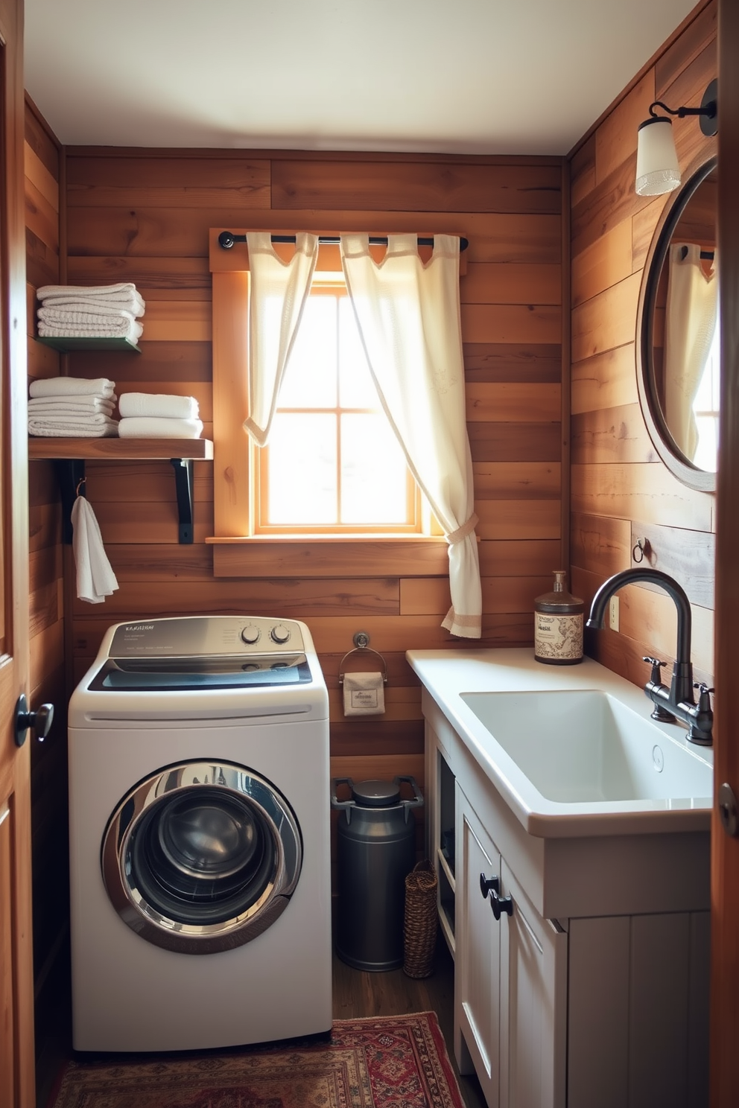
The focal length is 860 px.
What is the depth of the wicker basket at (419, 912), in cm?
245.9
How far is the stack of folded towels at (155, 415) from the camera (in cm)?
238.1
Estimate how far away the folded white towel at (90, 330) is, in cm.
237.7
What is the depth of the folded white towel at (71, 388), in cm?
233.6
